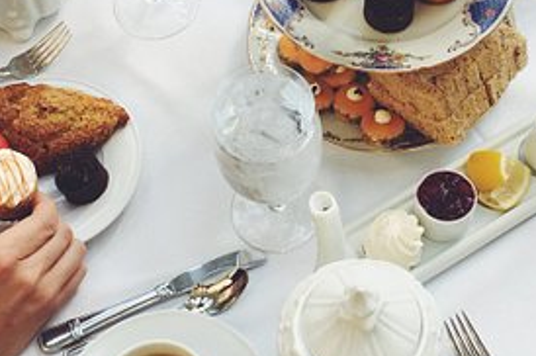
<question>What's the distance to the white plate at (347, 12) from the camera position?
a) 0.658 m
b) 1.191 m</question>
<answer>b) 1.191 m</answer>
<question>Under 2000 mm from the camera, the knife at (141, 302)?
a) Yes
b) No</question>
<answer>a) Yes</answer>
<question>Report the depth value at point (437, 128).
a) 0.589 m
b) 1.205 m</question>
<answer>b) 1.205 m</answer>
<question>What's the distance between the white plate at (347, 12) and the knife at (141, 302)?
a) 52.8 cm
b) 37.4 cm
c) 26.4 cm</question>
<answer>c) 26.4 cm</answer>
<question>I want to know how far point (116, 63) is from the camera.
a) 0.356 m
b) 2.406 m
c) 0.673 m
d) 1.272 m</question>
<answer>d) 1.272 m</answer>
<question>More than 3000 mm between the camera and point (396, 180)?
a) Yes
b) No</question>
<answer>b) No</answer>
